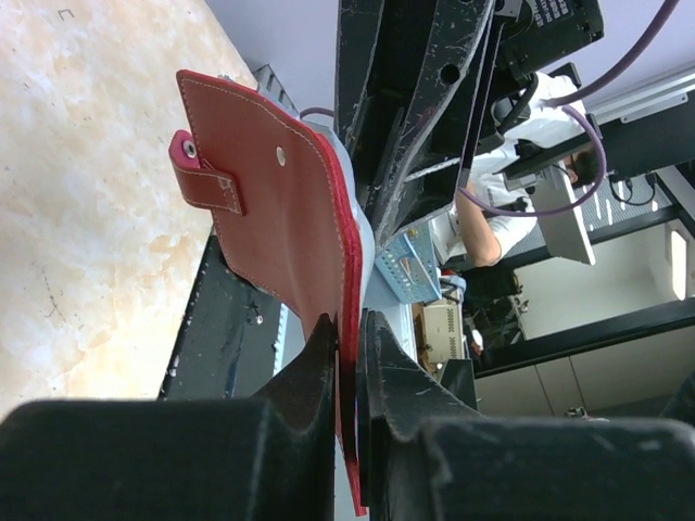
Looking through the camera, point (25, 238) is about 27.4 centimetres away.
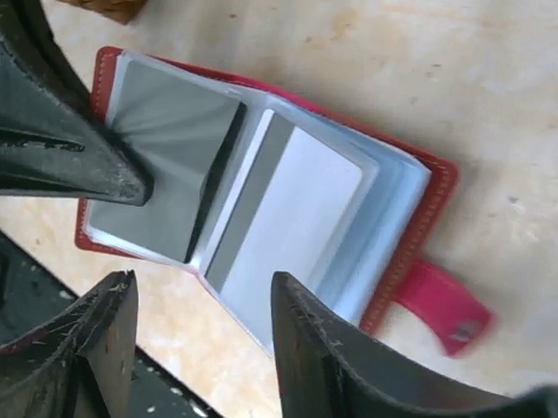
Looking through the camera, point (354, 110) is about 23.6 centimetres away.
